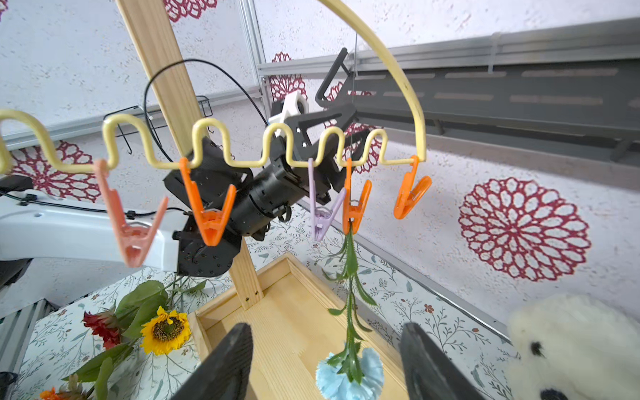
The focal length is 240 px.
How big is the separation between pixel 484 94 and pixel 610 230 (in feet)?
0.739

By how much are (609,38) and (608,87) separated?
0.044 m

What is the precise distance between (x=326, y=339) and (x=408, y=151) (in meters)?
0.374

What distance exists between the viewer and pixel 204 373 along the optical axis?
68 mm

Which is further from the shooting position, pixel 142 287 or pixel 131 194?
pixel 131 194

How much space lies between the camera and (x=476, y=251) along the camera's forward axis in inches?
17.48

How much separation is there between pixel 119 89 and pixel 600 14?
878mm

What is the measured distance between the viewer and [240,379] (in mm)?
86

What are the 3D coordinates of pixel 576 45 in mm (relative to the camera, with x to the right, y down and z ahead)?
(257, -144, 234)

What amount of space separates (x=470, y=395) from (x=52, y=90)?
2.783ft

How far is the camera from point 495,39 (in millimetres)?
284

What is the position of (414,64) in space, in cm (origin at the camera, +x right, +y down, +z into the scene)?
(14.6, -19.5, 36.7)

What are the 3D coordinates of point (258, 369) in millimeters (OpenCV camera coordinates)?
(-106, 273, 417)

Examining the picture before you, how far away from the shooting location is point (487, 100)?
0.922 feet

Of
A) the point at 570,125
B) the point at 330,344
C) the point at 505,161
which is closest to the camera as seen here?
the point at 570,125

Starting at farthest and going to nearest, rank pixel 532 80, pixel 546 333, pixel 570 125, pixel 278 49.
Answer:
pixel 278 49, pixel 532 80, pixel 546 333, pixel 570 125

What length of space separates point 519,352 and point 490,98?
0.866ft

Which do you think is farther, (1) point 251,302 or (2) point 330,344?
(1) point 251,302

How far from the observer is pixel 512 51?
0.273 m

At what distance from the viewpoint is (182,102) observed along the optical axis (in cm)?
34.2

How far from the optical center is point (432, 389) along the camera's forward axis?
0.071 m

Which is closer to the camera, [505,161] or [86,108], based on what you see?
[505,161]

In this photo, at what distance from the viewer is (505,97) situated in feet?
0.880
